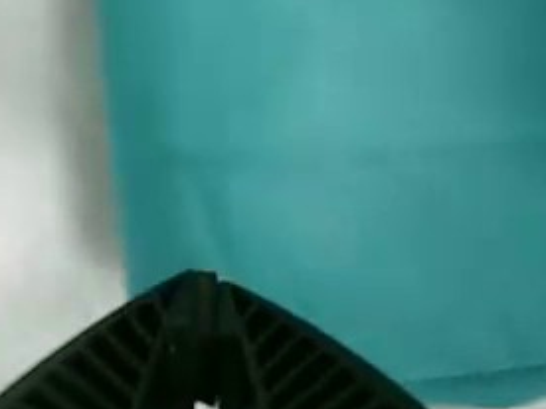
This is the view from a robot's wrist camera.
How far is the surface at (x=495, y=372) from me, looking through this camera in centimetres? Digits only. 16.1
quick check: the surface at (x=175, y=305) or the surface at (x=68, y=62) closer to cam? surface at (x=175, y=305)
i need the depth for the surface at (x=224, y=202)
Measure in centimetres. Digits only. 15.0
Length of the straight line joining the surface at (x=222, y=4) and the surface at (x=216, y=149) in centimetres? Digits only. 2.4
Find the depth of the surface at (x=529, y=113). Measure in centimetres. Digits only. 14.9
I'd like the distance from the camera to the surface at (x=222, y=4). Measure in centimetres. Digits only. 13.9
How far back from the lens is the surface at (x=216, y=149) in centimetres? Digits only. 14.7
